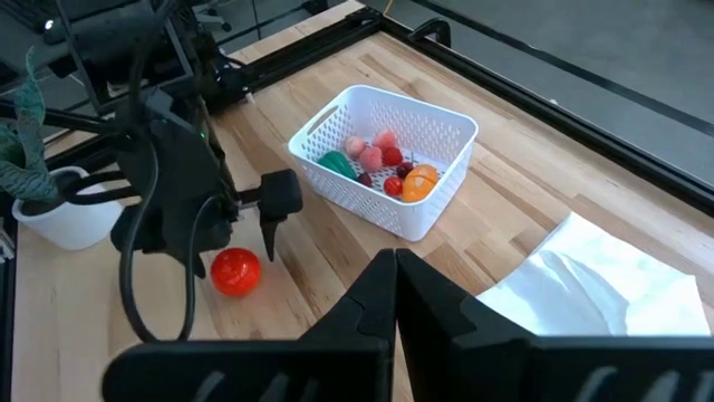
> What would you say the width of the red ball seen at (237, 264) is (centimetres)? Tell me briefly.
About 5.3 centimeters.
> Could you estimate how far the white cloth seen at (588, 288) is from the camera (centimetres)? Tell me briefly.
I'd say 32.7 centimeters.
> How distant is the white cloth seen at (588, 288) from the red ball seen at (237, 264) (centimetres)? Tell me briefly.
My estimate is 35.2 centimeters.
